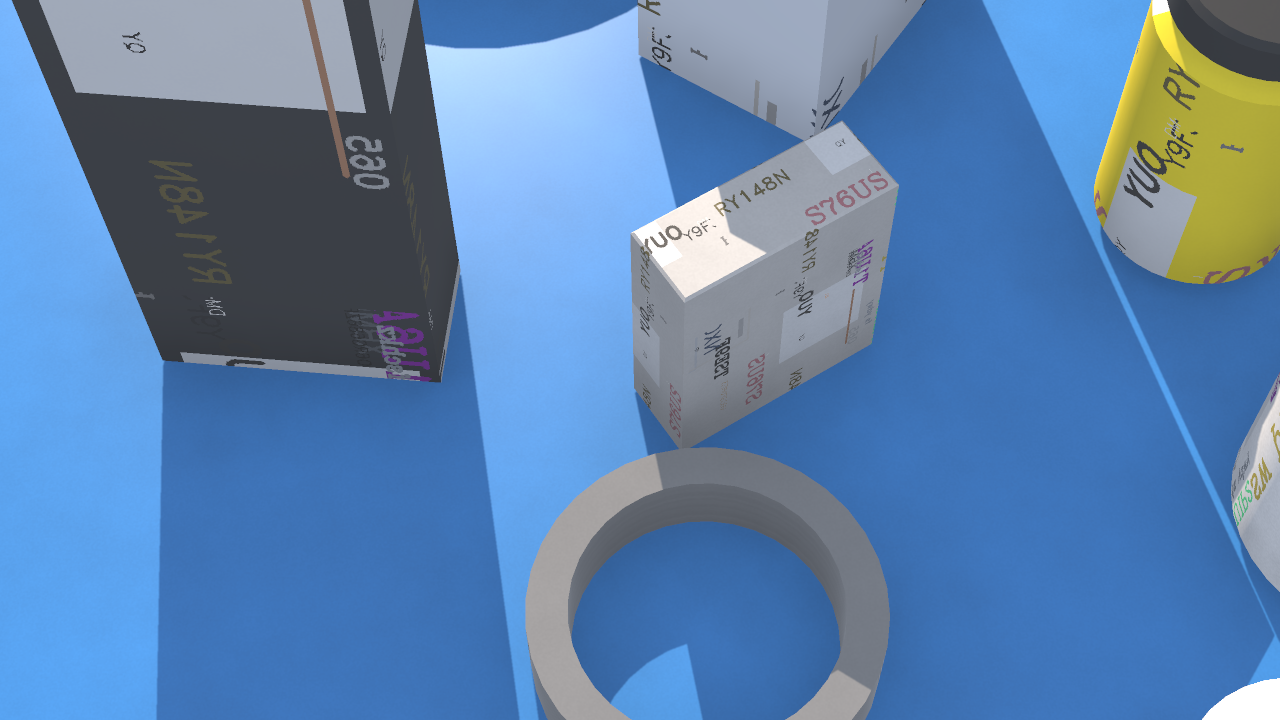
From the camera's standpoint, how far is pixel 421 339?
58.4 centimetres

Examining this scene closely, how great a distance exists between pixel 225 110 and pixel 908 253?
232 millimetres

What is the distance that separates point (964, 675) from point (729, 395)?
0.104 m

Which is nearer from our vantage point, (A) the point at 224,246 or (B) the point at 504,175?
(A) the point at 224,246

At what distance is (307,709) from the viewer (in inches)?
21.73

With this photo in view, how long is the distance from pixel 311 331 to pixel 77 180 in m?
0.116

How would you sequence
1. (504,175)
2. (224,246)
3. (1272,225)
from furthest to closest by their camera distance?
(504,175) → (1272,225) → (224,246)

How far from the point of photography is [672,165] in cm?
64.7

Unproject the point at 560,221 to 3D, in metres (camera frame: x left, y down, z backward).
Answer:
(0.025, -0.044, -0.636)

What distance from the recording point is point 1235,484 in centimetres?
57.2

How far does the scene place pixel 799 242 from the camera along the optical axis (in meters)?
0.532

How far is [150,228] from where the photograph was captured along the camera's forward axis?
1.794 feet

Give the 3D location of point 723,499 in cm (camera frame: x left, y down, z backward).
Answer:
(-2.4, 4.0, -56.7)

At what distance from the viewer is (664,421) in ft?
1.941

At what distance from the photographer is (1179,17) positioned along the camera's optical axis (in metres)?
0.541

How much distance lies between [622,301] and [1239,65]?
19.7cm

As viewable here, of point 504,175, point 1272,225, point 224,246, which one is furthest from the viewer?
point 504,175

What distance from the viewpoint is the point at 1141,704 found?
0.550 m

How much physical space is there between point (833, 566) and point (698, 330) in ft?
0.251

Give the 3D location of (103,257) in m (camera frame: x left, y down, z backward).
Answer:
(0.170, -0.033, -0.631)

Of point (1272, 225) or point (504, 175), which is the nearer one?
point (1272, 225)

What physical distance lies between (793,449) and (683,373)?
0.189ft
